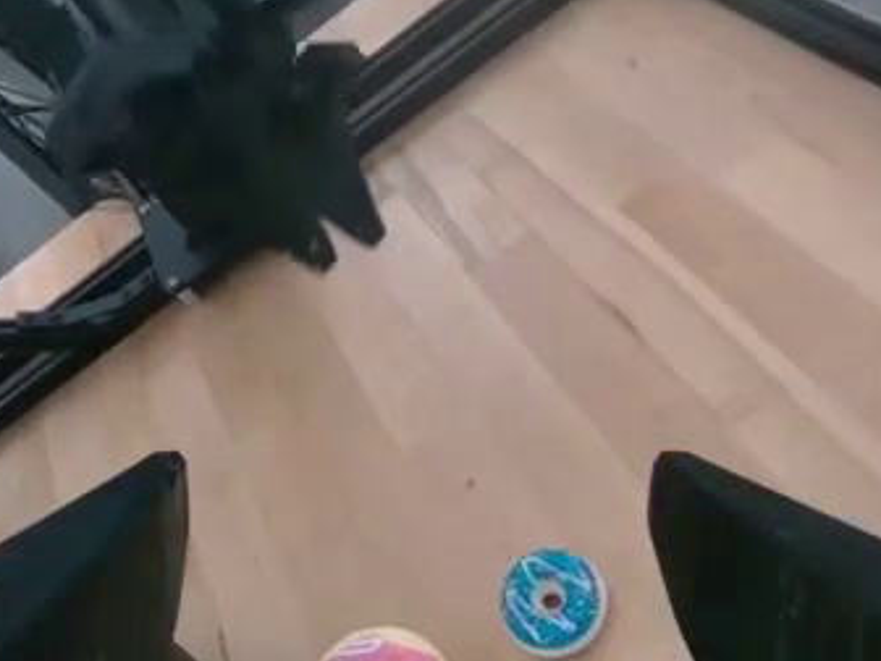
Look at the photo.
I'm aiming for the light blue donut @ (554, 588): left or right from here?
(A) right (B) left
A
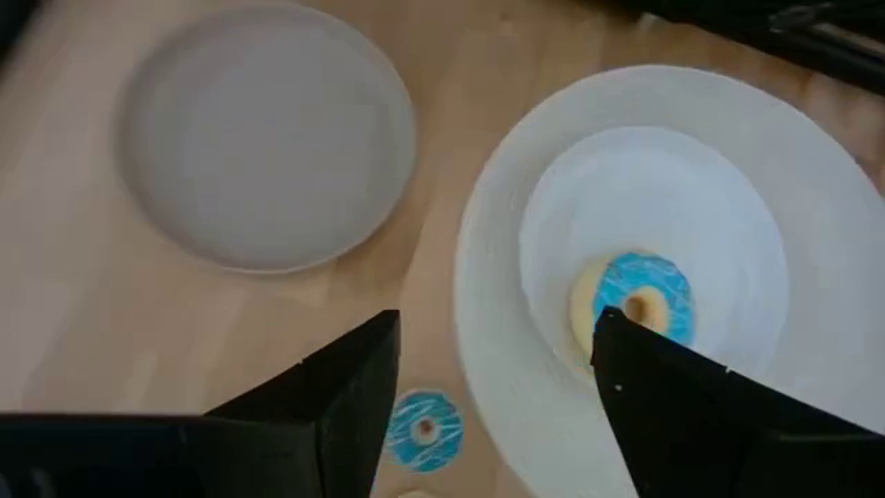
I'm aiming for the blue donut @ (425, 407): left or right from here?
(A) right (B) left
B
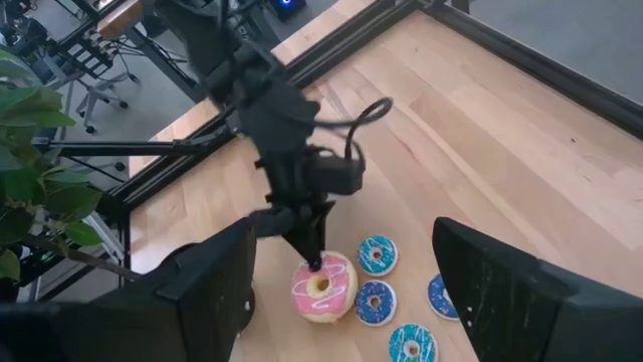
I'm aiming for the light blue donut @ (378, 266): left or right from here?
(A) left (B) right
B
